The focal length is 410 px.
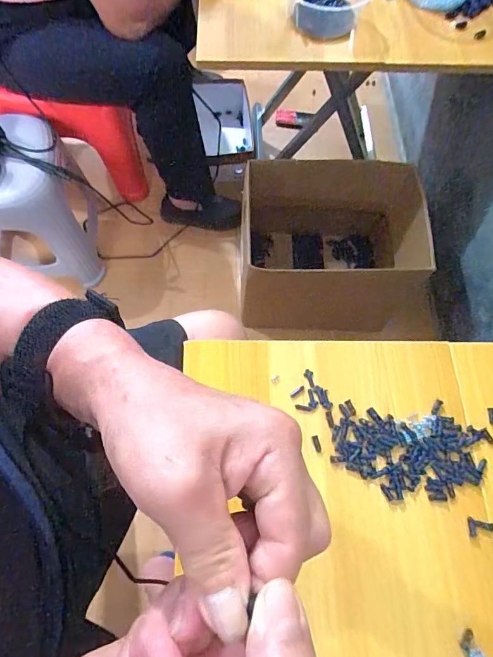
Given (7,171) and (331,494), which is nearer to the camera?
(331,494)

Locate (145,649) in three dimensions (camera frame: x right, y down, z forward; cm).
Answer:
(-3.9, 12.3, 15.0)

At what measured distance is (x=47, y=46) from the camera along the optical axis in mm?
816

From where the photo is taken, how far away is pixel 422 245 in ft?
2.856

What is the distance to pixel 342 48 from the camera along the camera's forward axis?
0.700 m

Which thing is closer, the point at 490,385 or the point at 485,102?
the point at 490,385

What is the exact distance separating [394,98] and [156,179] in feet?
2.382

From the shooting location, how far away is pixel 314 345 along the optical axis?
0.456m

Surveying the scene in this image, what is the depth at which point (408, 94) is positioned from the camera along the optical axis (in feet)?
3.882

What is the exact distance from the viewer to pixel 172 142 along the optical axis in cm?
102.7

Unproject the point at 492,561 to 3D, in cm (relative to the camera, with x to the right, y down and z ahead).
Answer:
(22.3, 21.2, 37.8)

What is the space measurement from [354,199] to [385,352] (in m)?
0.642

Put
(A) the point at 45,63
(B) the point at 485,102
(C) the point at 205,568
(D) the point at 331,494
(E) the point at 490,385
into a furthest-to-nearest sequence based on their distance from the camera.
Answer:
1. (B) the point at 485,102
2. (A) the point at 45,63
3. (E) the point at 490,385
4. (D) the point at 331,494
5. (C) the point at 205,568

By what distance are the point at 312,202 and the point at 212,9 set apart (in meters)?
0.449

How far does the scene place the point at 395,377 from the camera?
0.445m

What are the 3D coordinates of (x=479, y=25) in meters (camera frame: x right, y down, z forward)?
(0.387, -0.506, 0.712)

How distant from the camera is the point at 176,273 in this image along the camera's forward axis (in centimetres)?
106.2

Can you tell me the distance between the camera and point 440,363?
1.487ft

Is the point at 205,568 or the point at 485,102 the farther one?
the point at 485,102

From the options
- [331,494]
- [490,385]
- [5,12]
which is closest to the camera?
[331,494]

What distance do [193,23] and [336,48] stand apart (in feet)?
0.850

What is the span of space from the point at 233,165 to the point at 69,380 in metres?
1.064

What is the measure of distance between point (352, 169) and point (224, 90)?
2.057 feet
